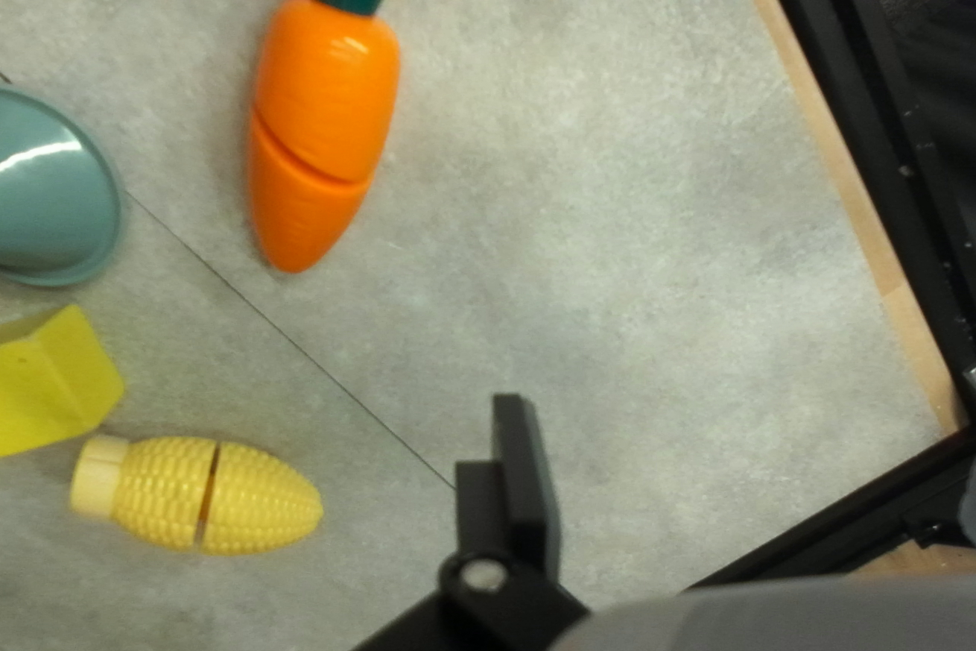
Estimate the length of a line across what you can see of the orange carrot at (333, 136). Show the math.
Actual size ≈ 3.3 cm
Edges: (249, 127), (385, 142)
Size in pixels = √((385 − 249)² + (142 − 127)²) = 137 px
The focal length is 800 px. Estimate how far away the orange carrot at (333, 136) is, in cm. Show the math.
Distance = focal length × actual size / size in pixels = 800 × 3.3 / 137 = 19.3 cm
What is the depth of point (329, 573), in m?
0.318
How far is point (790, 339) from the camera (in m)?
0.282
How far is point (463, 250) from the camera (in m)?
0.247
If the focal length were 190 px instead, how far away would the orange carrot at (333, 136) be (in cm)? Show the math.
Distance = focal length × actual size / size in pixels = 190 × 3.3 / 137 = 4.6 cm
